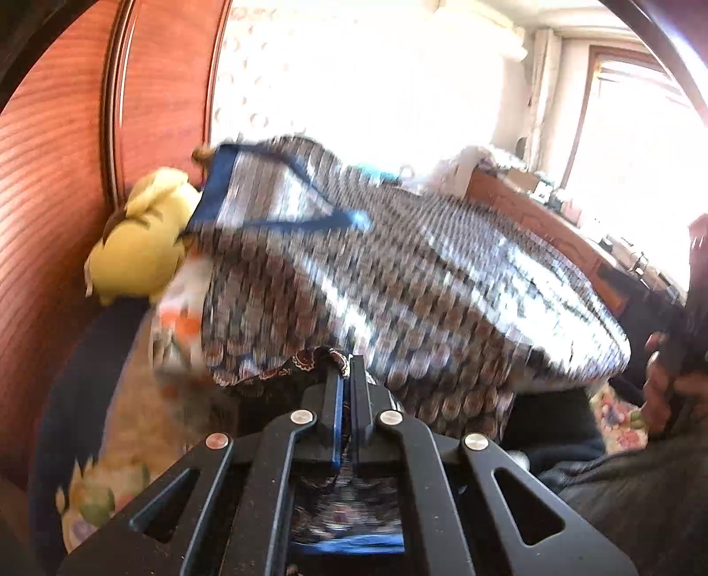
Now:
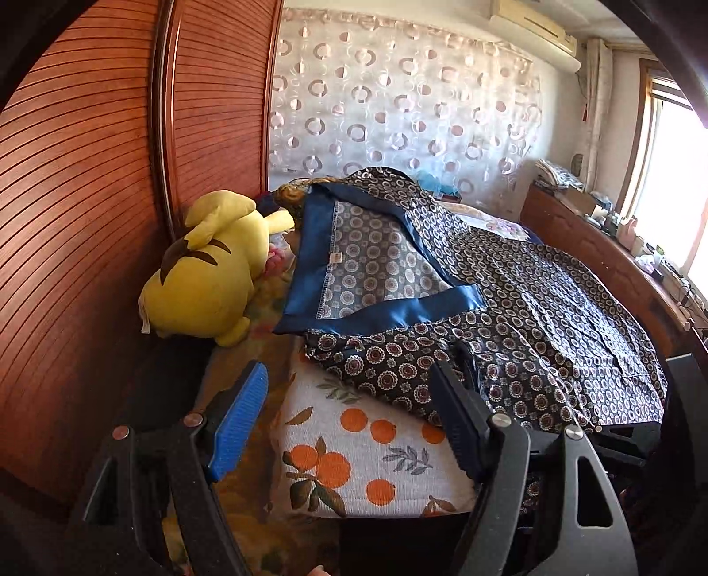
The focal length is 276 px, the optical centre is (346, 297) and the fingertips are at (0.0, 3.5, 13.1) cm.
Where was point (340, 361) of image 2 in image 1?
[218, 251]
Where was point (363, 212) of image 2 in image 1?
[259, 160]
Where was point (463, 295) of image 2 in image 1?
[344, 217]
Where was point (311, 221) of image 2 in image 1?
[216, 169]
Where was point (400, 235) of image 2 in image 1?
[287, 175]
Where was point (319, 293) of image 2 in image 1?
[216, 214]
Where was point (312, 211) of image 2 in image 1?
[218, 161]
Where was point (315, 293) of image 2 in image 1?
[212, 214]
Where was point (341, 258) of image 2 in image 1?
[237, 191]
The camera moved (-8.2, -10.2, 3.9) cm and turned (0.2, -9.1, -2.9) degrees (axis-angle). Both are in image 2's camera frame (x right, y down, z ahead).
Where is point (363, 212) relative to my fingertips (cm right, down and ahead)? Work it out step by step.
Same point in image 1: (259, 160)
Lens distortion: too large to triangulate
Depth by eye ≈ 33.9 cm
Right of the camera ≈ 2.1 cm
Down from the camera ≈ -10.8 cm
From the fingertips = (right, down, depth) − fingertips = (2.1, -10.8, 33.9) − (0.0, 3.5, 13.1) = (2.1, -14.3, 20.8) cm
Would closing now pinch that exact spot? no
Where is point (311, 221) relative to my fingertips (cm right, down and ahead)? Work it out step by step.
Same point in image 1: (216, 169)
Lens distortion: too large to triangulate
Depth by eye ≈ 32.8 cm
Right of the camera ≈ -4.4 cm
Down from the camera ≈ -9.3 cm
From the fingertips = (right, down, depth) − fingertips = (-4.4, -9.3, 32.8) − (0.0, 3.5, 13.1) = (-4.4, -12.8, 19.7) cm
Would closing now pinch that exact spot? no
